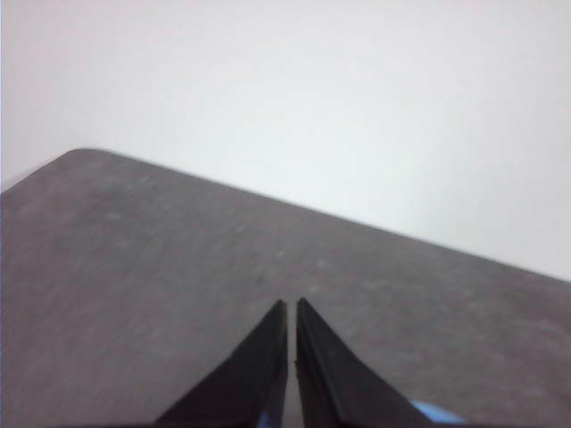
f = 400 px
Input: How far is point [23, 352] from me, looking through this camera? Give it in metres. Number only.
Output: 0.329
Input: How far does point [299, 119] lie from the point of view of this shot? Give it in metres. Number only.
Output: 0.718
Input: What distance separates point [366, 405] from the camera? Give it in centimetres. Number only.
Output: 7.0
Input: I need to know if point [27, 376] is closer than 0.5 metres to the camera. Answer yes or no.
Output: Yes
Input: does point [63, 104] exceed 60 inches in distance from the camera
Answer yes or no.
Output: No
